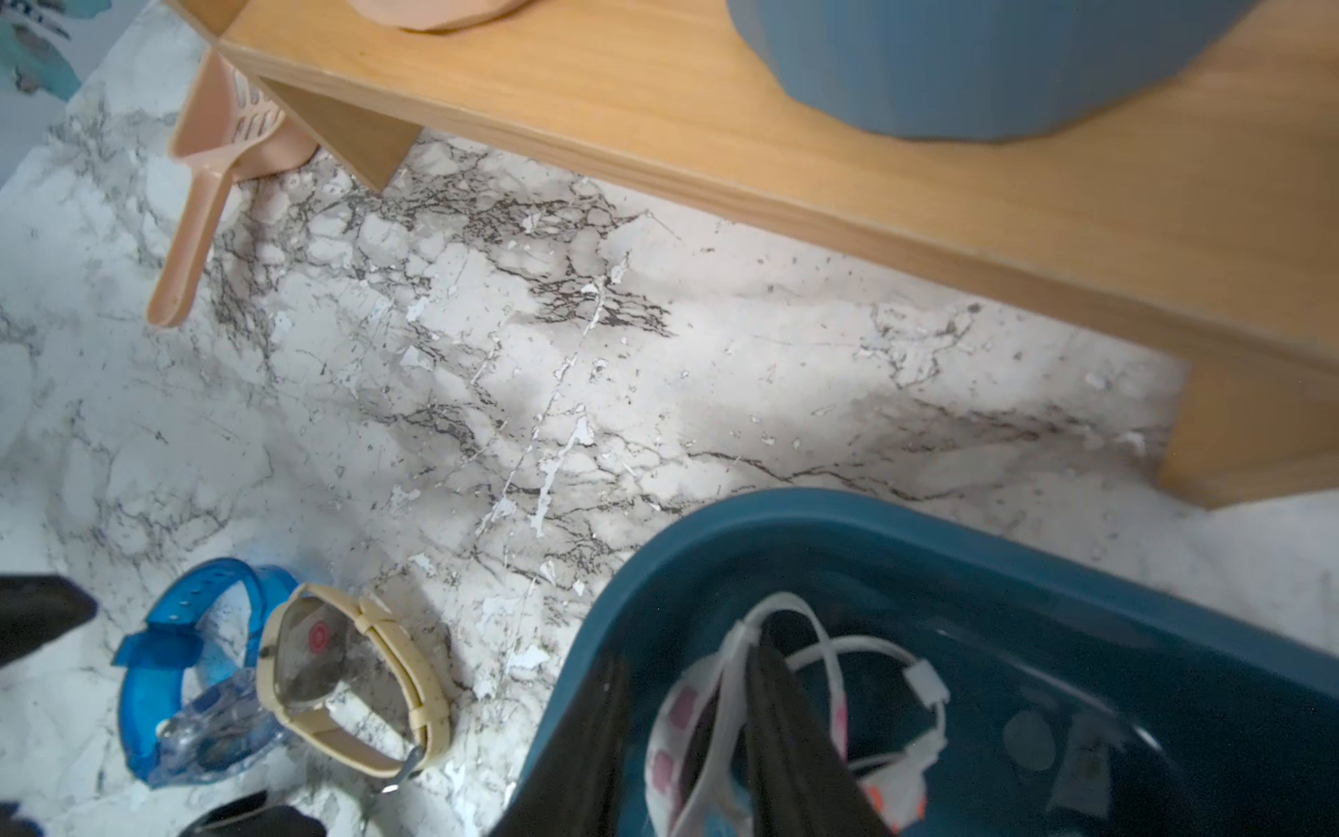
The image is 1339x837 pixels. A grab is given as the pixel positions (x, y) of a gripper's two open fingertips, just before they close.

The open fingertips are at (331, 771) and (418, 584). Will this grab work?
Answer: Yes

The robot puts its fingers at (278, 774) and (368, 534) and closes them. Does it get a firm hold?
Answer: No

